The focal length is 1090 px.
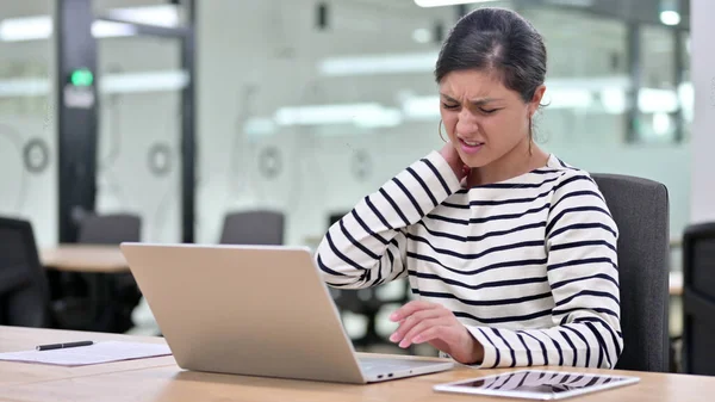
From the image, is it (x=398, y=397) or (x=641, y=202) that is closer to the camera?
(x=398, y=397)

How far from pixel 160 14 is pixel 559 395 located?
5.99 meters

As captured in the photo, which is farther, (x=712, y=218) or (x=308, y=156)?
(x=308, y=156)

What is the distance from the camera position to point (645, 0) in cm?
525

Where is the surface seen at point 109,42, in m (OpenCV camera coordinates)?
(-1.52, -0.97, 6.66)

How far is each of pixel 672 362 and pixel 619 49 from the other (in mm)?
2305

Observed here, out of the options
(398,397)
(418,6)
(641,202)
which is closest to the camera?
(398,397)

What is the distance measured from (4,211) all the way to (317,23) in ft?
7.24

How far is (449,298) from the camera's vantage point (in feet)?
6.21

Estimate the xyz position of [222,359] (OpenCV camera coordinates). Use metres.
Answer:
(-0.19, 0.23, 1.55)

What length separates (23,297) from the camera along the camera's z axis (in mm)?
3785

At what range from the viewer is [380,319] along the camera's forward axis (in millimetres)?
6738

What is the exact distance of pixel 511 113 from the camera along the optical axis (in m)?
1.84

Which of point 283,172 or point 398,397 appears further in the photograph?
point 283,172

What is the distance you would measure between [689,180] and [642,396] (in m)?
3.98

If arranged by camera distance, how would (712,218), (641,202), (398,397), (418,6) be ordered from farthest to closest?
(418,6) → (712,218) → (641,202) → (398,397)

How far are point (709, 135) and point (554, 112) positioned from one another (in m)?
1.88

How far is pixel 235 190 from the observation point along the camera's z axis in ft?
23.0

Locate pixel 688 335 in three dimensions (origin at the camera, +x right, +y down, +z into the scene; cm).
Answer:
(73, 30, 242)

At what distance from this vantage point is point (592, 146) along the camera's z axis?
5.53 metres

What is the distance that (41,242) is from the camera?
6559mm

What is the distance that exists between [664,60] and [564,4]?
78 centimetres

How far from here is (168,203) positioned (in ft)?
23.1
